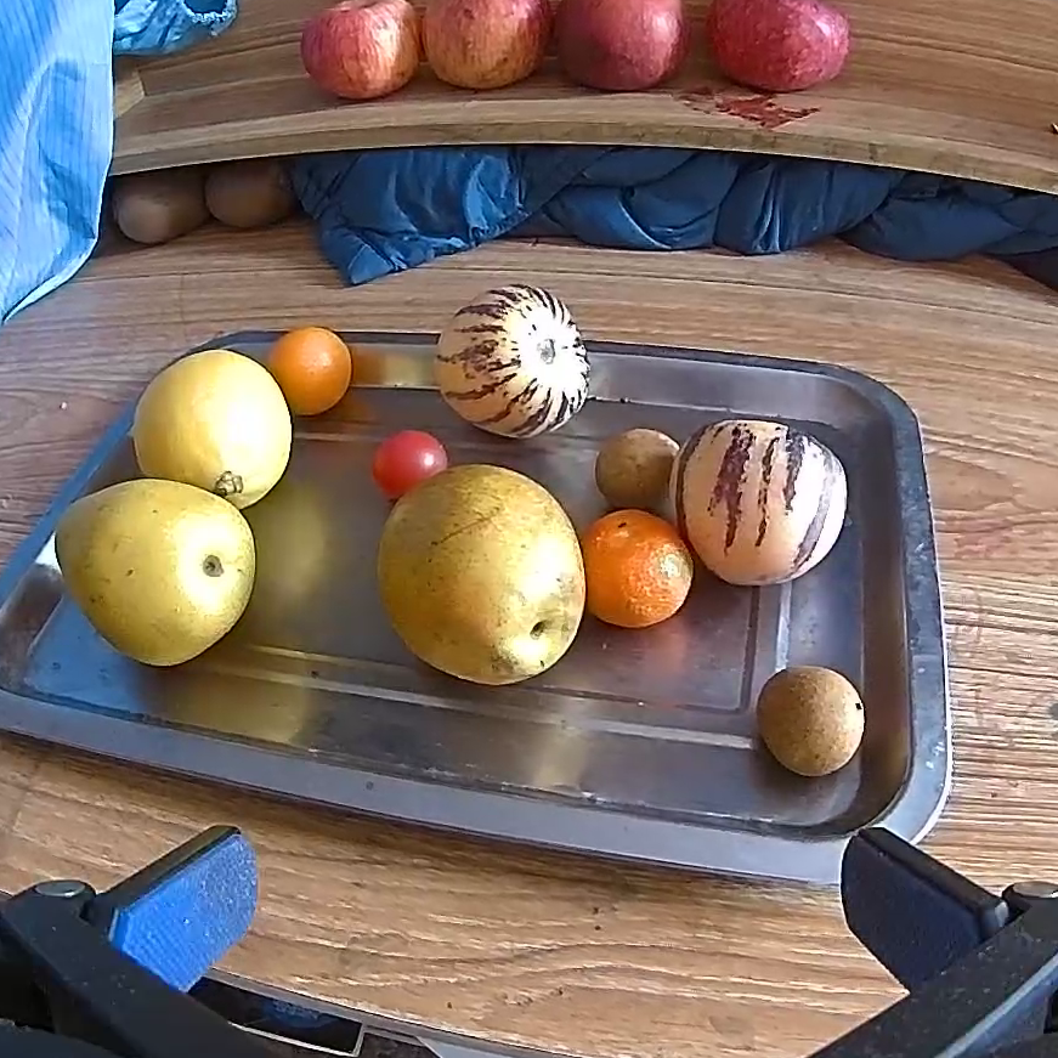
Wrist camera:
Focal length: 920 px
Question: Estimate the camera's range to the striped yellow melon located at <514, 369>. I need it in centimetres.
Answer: ~29.2 cm

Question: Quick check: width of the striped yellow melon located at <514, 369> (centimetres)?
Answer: ~5.1 cm

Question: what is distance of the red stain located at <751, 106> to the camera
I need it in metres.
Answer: ~0.370 m

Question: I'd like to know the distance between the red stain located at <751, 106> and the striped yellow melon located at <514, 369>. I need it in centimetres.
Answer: ~20.4 cm

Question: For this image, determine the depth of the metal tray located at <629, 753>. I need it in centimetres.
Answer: ~24.9 cm

